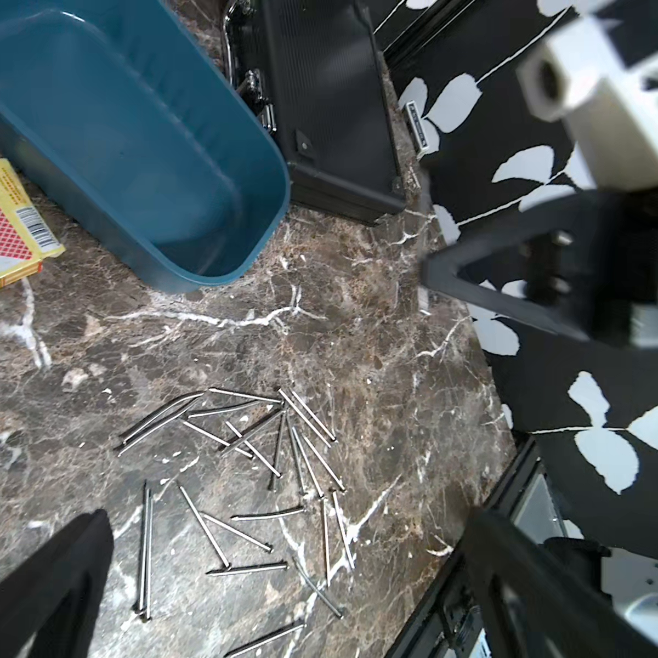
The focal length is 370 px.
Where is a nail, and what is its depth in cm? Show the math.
Pixel: (180, 483)
Endpoints: (178, 483), (228, 567)
Span in pixels = sqrt((228 - 178)^2 + (567 - 483)^2) = 98 px
Real span: about 7.3 cm
Depth = focal length * real span / span in pixels = 370 * 7.3 / 98 = 27.6 cm
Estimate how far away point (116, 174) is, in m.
0.299
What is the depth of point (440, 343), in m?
0.564
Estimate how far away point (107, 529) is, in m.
0.096
